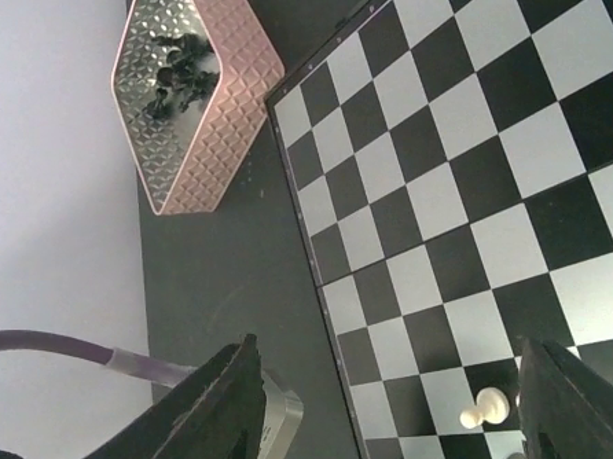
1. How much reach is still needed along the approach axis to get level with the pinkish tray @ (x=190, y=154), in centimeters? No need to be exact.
Something like 30 cm.
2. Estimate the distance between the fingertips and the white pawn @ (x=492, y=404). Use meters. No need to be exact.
Close to 0.17 m.
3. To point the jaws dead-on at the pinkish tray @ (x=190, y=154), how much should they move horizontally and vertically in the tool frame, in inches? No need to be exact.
You'd move 6 in to the left and 3 in down.
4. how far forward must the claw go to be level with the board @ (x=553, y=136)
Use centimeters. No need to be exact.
I'd say 14 cm.
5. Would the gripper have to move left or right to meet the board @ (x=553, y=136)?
I'm going with right.
